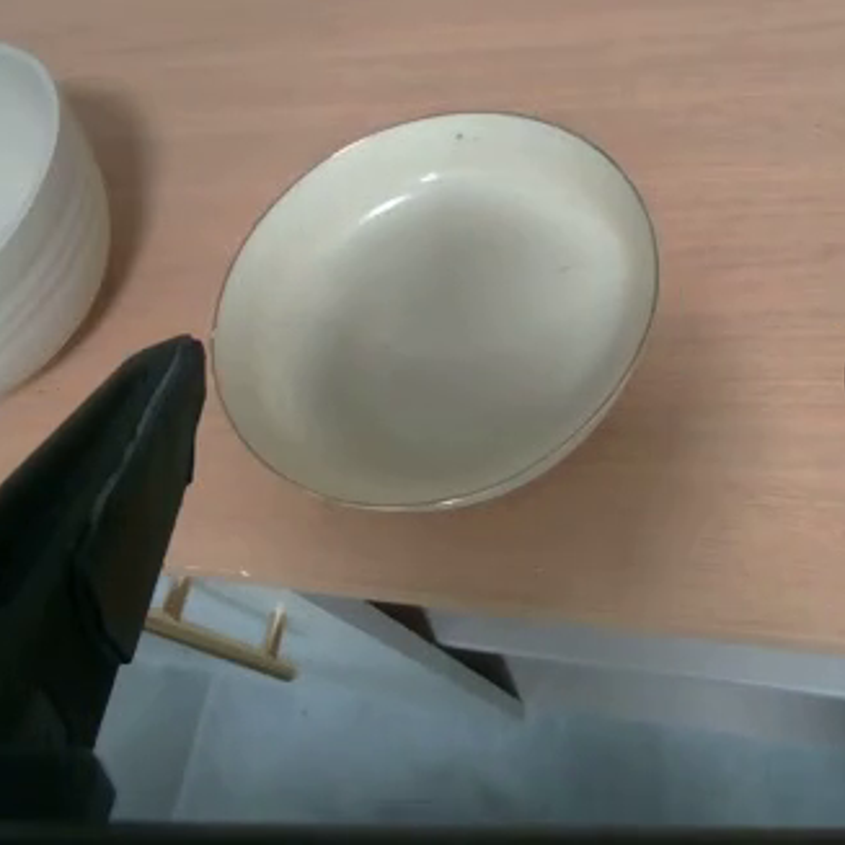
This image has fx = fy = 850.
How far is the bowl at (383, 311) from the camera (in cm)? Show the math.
True size ~ 15.5 cm
Edges: (218, 311), (652, 311)
Apparent size = 652 - 218 = 434 px
Distance = focal length * true size / apparent size = 850 * 15.5 / 434 = 30.4 cm
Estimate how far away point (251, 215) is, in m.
0.373
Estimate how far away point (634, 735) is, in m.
0.921
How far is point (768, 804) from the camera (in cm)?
85.0
